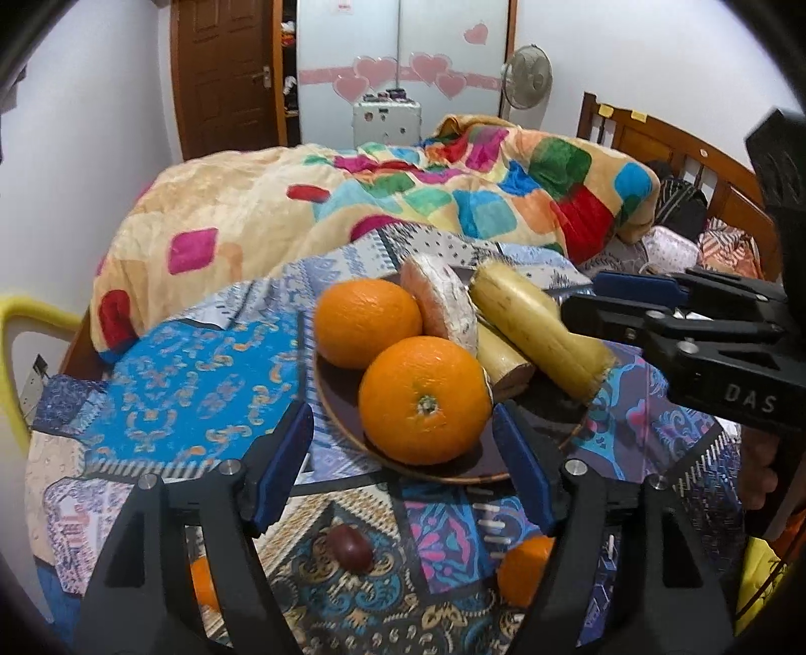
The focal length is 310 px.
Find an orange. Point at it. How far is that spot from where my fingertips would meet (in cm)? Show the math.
Where the fingertips would meet: pixel (403, 406), depth ≈ 13.1 cm
Orange: pixel (423, 396), depth ≈ 12.6 cm
Ahead = object depth - fingertip depth = 12.6 - 13.1 = -0.5 cm
Right of the fingertips ≈ 0.8 cm
Down from the fingertips ≈ -0.5 cm
Total distance = √(ahead² + right² + down²) = √((-0.5)² + 0.8² + (-0.5)²) = 1.1 cm
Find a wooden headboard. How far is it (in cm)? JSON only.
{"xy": [630, 139], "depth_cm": 93.0}
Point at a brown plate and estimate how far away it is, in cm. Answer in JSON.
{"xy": [549, 410], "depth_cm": 17.3}
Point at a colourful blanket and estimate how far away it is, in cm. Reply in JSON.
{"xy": [222, 219], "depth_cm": 43.4}
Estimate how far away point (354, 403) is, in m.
0.177
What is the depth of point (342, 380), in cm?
18.9
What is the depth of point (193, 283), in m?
0.377
